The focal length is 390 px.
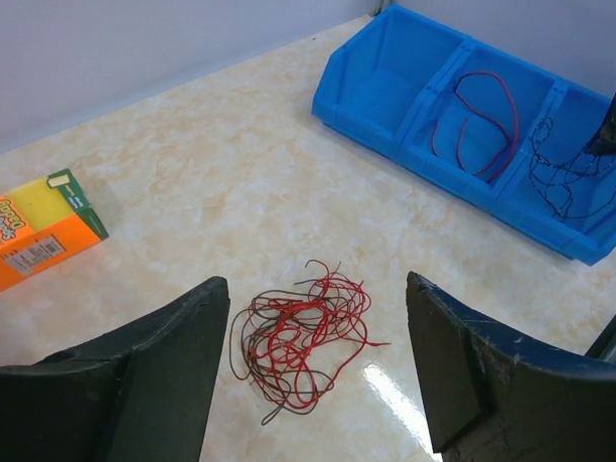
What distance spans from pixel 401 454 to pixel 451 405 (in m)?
0.360

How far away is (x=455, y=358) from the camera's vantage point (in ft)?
0.308

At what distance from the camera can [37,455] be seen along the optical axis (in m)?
0.055

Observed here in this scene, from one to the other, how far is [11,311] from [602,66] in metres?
0.907

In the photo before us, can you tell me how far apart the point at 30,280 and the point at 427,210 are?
1.710 ft

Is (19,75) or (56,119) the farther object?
(56,119)

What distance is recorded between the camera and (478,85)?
666 mm

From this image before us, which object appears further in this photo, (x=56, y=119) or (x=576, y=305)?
(x=56, y=119)

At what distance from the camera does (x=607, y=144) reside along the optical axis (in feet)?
1.491

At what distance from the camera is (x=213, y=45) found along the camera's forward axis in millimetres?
684

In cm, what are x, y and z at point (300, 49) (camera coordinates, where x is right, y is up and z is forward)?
(-1.5, 35.0, 75.9)

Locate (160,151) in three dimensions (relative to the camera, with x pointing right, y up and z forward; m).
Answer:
(-0.220, 0.119, 0.589)

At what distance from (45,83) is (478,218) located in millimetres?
647

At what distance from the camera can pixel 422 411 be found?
1.391ft

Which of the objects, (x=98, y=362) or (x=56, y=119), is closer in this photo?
(x=98, y=362)

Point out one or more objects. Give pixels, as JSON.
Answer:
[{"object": "red wire", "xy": [514, 113]}]

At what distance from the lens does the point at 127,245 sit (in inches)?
19.66

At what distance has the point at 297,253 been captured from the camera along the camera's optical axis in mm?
516
